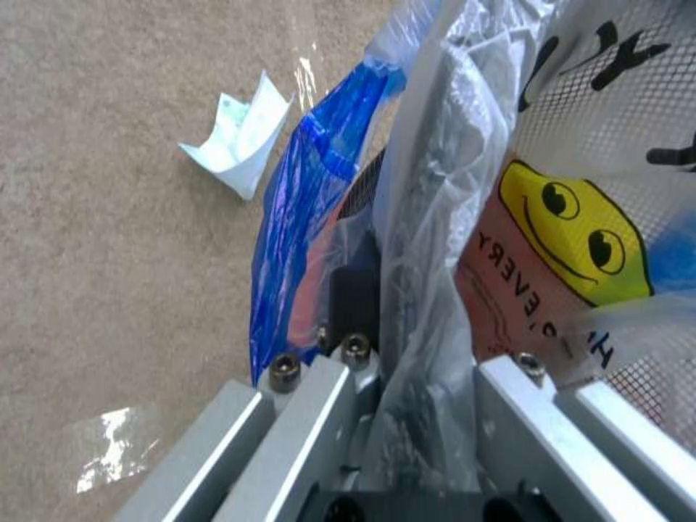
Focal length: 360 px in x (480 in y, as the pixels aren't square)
Operator: Is the camera closer to the point at <143, 457> than to the point at <365, 395>? True or false?
Robot: false
Operator: Need depth of the point at <452, 402> from the camera. Report lengths in millimeters.
Robot: ~88 millimeters
Operator: Where along the depth axis is the point at <451, 249>, counting from the camera? Report lengths in millimeters.
Robot: ~91 millimeters
Operator: Say how far the point at <381, 83> is from the point at <207, 214>. Report lengths in millimeters.
Robot: ~284 millimeters
